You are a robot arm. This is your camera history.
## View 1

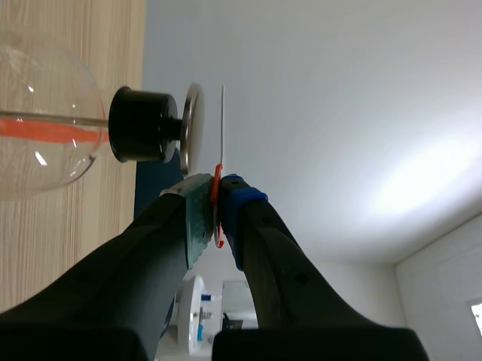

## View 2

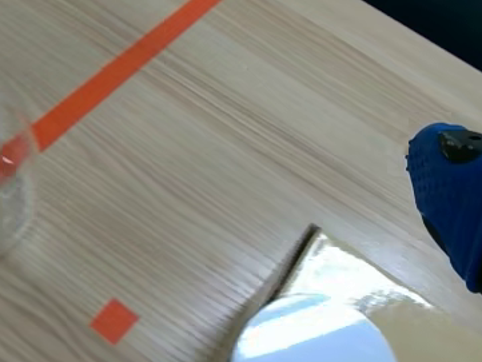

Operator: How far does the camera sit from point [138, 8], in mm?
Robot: 431 mm
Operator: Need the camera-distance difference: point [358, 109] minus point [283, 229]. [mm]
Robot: 73 mm
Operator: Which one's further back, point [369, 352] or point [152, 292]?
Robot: point [152, 292]
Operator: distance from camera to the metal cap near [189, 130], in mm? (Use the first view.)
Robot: 145 mm
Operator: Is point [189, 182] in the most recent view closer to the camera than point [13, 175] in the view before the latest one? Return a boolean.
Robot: false
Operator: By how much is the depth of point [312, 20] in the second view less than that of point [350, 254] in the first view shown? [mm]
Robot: 2200 mm
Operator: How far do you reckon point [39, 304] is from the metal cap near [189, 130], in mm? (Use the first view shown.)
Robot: 102 mm
